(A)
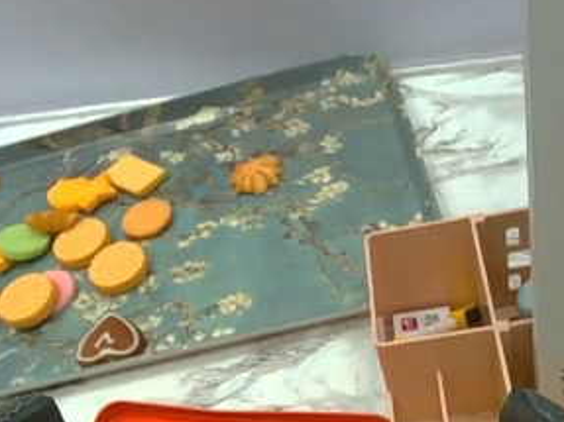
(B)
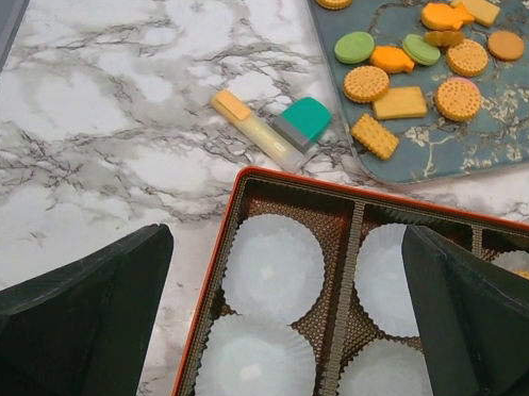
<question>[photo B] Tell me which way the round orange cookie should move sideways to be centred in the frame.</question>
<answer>left</answer>
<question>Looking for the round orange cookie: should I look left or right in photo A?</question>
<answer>left</answer>
